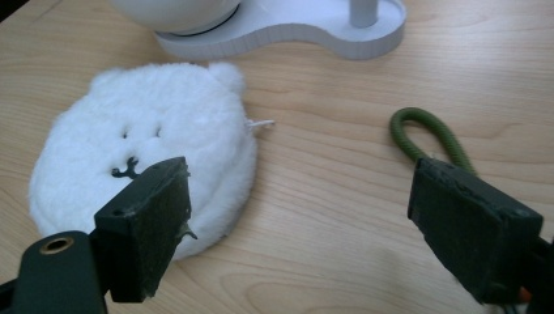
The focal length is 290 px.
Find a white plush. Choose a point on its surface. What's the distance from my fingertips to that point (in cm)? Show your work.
Where the fingertips would meet: at (298, 173), depth ≈ 11.2 cm
White plush: at (158, 113), depth ≈ 17.1 cm
Forward = object depth - fingertip depth = 17.1 - 11.2 = 5.9 cm
Right of the fingertips ≈ -8.0 cm
Down from the fingertips ≈ -3.3 cm
Straight-line distance = √(forward² + right² + down²) = √(5.9² + (-8.0)² + (-3.3)²) = 10.5 cm
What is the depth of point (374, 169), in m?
0.16
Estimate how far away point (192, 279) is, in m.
0.15
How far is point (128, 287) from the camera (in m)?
0.07
